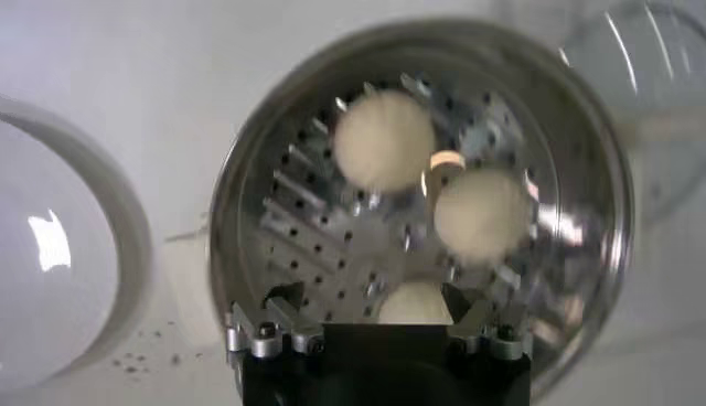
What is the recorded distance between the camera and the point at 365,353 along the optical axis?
5.72 inches

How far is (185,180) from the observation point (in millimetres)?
417

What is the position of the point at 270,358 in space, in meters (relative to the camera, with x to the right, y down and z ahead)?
(-0.034, 0.060, 0.140)

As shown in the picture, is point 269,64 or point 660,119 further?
point 660,119

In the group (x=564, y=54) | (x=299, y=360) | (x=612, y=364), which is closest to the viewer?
(x=299, y=360)

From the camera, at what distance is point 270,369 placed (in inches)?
5.33

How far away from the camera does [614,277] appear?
27.1 centimetres

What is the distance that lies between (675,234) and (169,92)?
2.277 feet

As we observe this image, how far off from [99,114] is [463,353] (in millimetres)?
436

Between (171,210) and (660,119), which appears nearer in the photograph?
(171,210)

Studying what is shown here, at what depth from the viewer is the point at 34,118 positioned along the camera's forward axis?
38.5 centimetres

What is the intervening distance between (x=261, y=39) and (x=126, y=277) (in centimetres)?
32.3

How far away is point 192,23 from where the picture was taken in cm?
38.3

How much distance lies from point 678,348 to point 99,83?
0.869 m

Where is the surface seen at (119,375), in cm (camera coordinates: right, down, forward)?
(-30.3, 21.8, 45.7)

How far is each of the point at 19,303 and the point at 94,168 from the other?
18.6 cm

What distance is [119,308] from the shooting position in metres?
0.439

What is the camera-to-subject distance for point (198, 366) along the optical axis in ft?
1.531

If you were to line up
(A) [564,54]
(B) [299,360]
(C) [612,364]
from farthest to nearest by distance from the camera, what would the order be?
(C) [612,364] > (A) [564,54] > (B) [299,360]

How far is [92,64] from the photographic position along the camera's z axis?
0.380 meters

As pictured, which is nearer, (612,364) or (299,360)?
(299,360)

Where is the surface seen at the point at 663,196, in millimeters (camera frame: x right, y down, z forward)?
(426, -11, 497)

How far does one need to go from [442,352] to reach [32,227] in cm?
47.4
